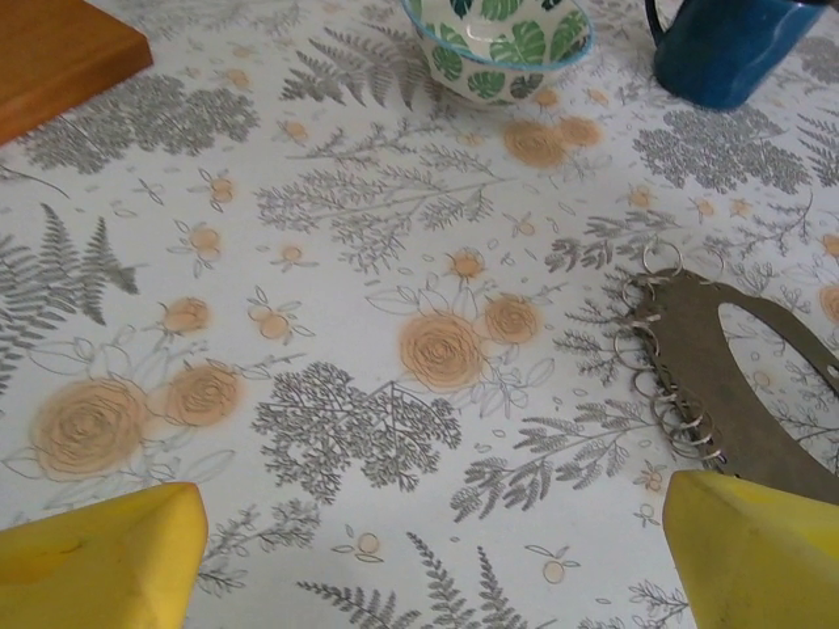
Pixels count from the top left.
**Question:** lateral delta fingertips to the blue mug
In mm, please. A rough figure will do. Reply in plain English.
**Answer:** The side offset from the fingertips to the blue mug works out to 209 millimetres to the right.

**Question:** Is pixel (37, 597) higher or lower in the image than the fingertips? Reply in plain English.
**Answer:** Pixel (37, 597) is lower in the image.

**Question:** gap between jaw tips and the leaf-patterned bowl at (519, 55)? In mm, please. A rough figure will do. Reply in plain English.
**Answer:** From the end effector fingertips to the leaf-patterned bowl it is 353 millimetres.

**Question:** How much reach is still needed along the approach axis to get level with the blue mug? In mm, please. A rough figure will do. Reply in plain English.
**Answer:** In the gripper's forward direction, the gap from the tips to the blue mug measures 339 millimetres.

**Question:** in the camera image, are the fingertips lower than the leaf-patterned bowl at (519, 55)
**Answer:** Yes.

